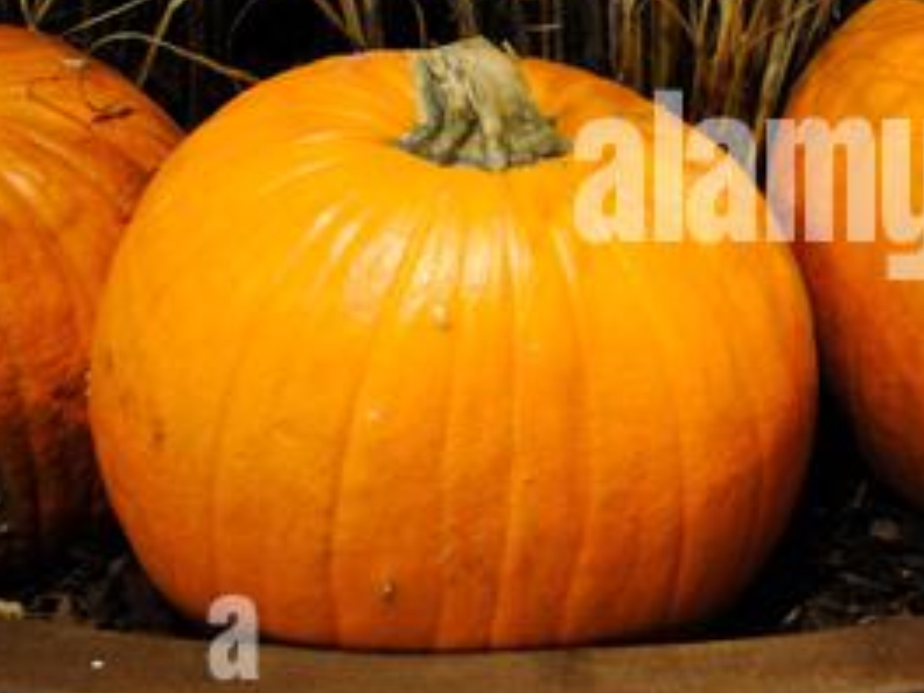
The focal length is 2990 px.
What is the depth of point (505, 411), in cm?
107.5
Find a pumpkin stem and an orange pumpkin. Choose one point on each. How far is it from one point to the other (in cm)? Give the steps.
Pumpkin stem: at (477, 110), depth: about 112.0 cm
Orange pumpkin: at (442, 372), depth: about 107.0 cm
Offset in the image plane: about 9.6 cm
Depth offset = 112.0 - 107.0 = 5.0 cm
Distance = sqrt(offset in the image plane^2 + depth offset^2) = sqrt(9.6^2 + 5.0^2) = 10.8 cm
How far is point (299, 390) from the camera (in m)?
1.077
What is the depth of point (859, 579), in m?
1.223
